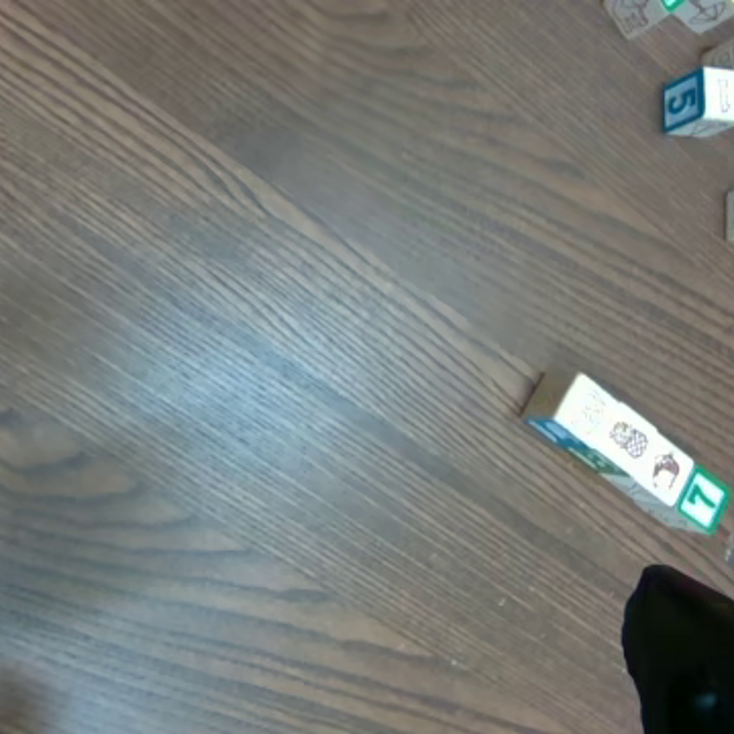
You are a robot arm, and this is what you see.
Operator: Relative to my fingertips, how far to the side is the blue-lettered cube seen at x=704, y=98?
Robot: 9.7 in right.
Operator: if the hand moves 6 in straight ahead, does it still fall short of the blue-lettered cube seen at x=704, y=98
Robot: Yes.
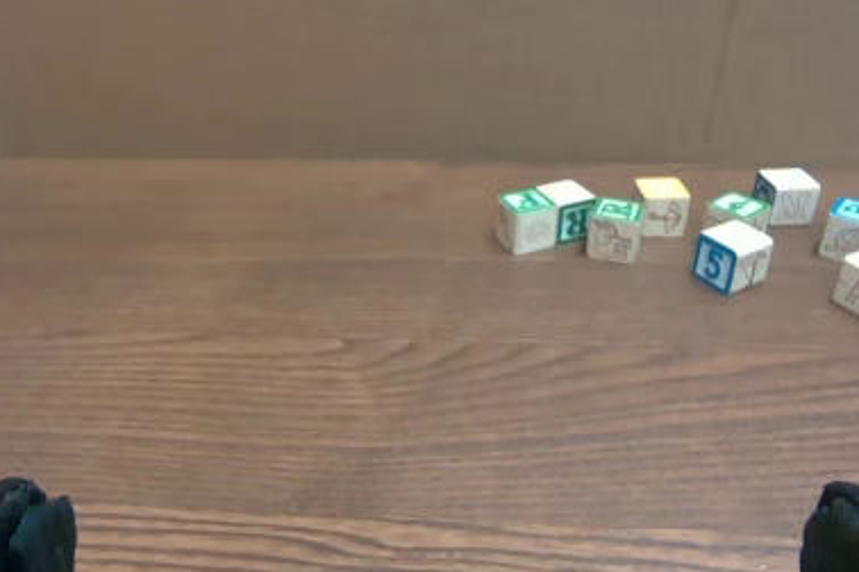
Operator: Relative to my fingertips, how far to the side is the cream cube seen at x=664, y=191?
Robot: 6.5 in right.
Operator: if the hand moves 40 in straight ahead, does it still fall short of the cream cube seen at x=664, y=191
Robot: No.
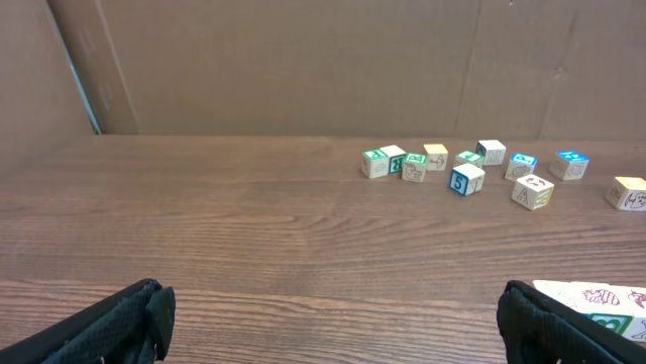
Operator: Relative to my fingertips, how far to the side is the tree-picture cube seen at x=414, y=168?
Robot: 4.9 in right.
Operator: if the hand moves 6.2 in straight ahead, does it still fall short of the tree-picture cube seen at x=414, y=168
Robot: Yes.
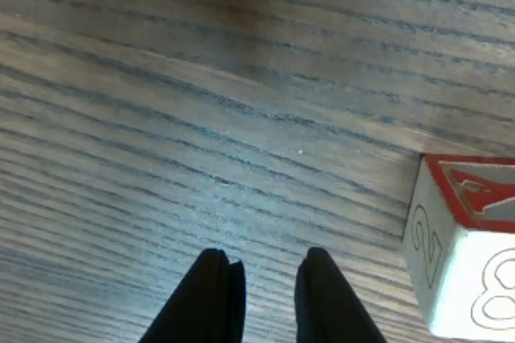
Operator: Relative to my fingertips, how far to the side is the cube seen at x=500, y=236?
Robot: 2.0 in right.
